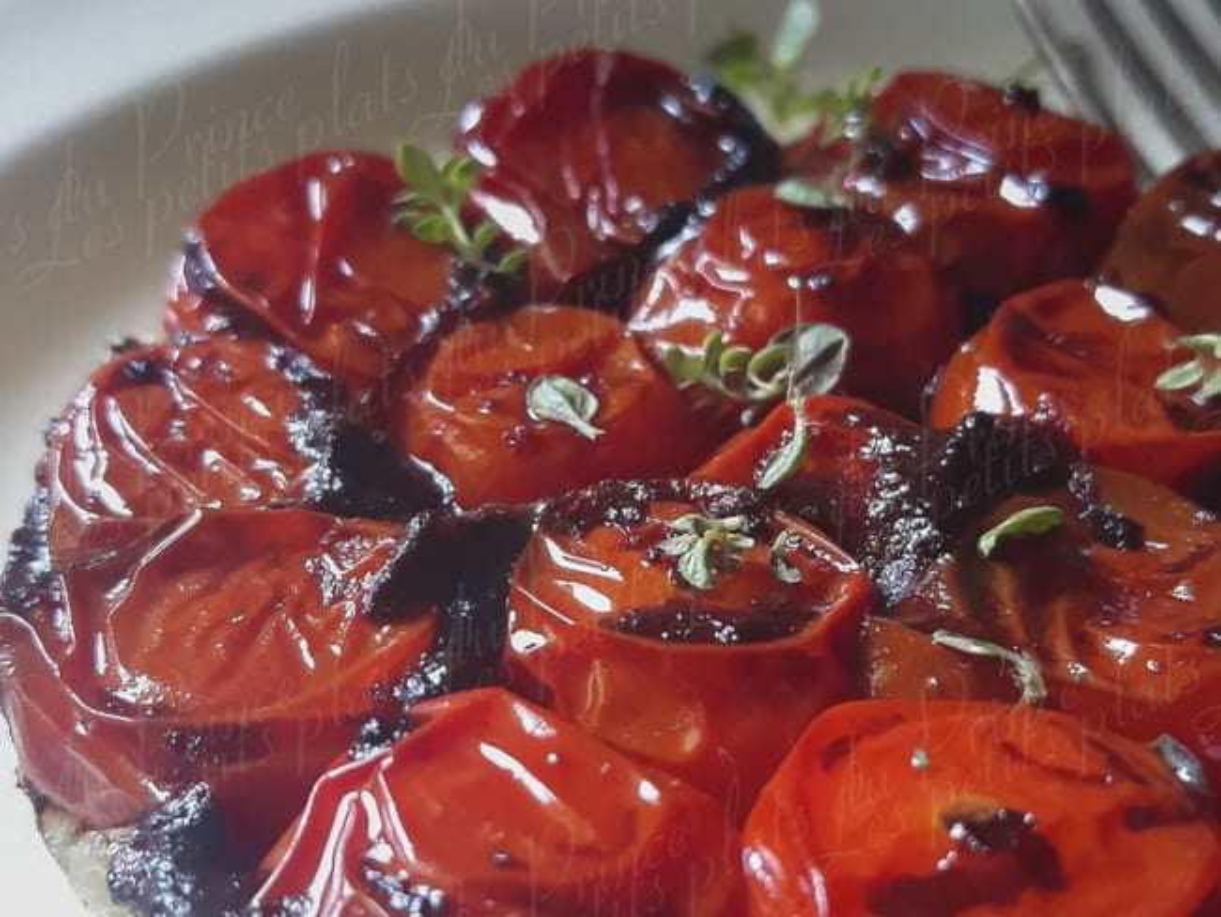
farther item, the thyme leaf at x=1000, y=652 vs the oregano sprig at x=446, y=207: the oregano sprig
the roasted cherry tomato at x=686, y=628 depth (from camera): 19.4 cm
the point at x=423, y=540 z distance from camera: 20.3 cm
